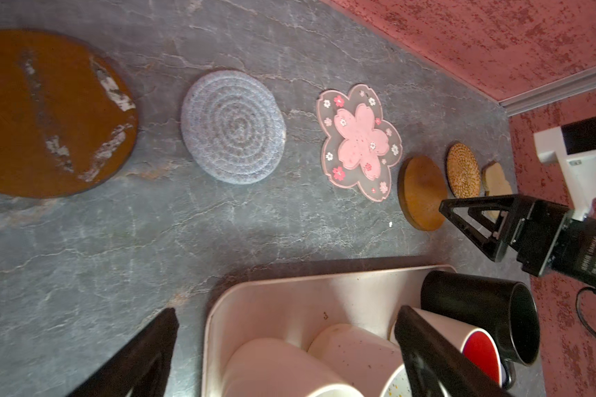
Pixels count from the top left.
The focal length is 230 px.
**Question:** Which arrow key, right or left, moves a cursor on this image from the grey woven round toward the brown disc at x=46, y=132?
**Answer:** left

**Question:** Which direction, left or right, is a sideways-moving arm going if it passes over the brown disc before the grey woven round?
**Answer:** right

